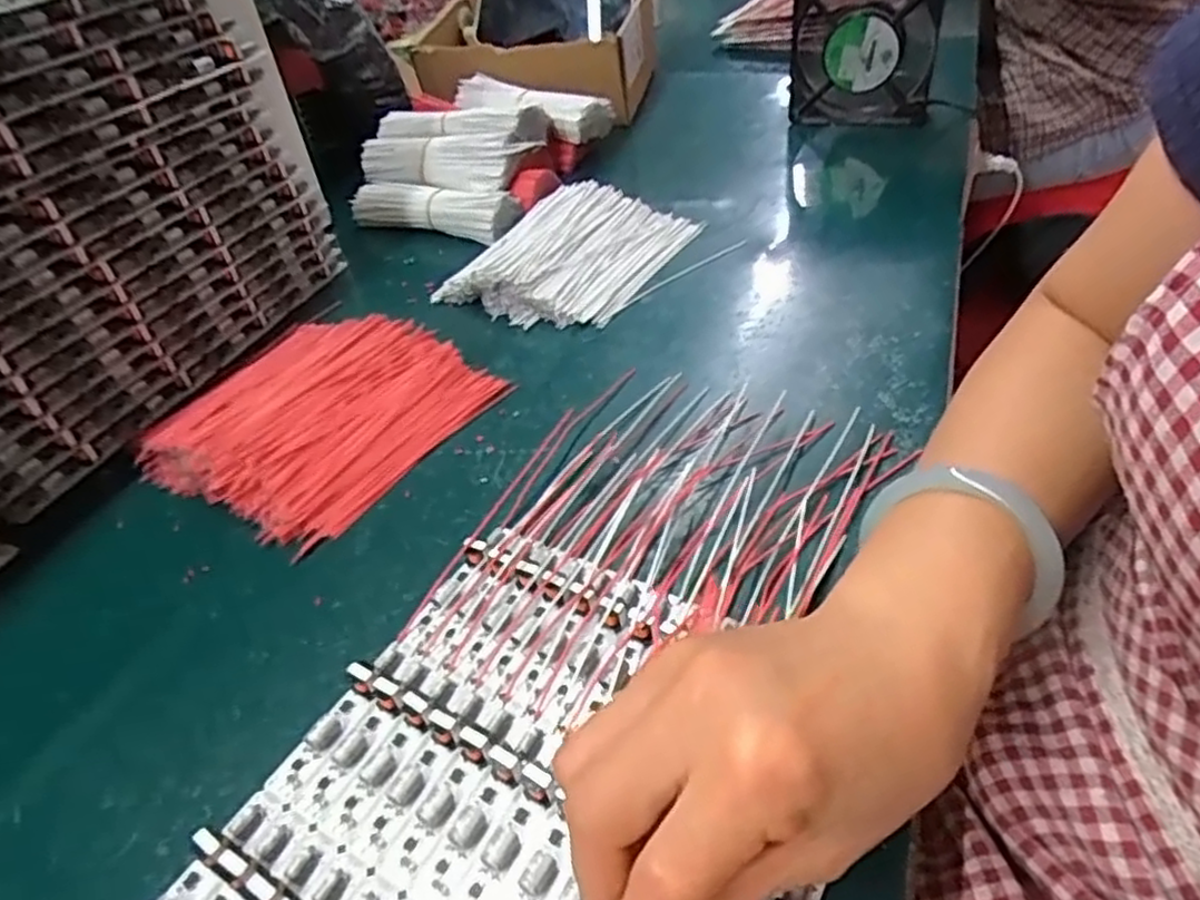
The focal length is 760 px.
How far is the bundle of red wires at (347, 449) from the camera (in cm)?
44.5
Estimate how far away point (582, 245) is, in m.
0.535
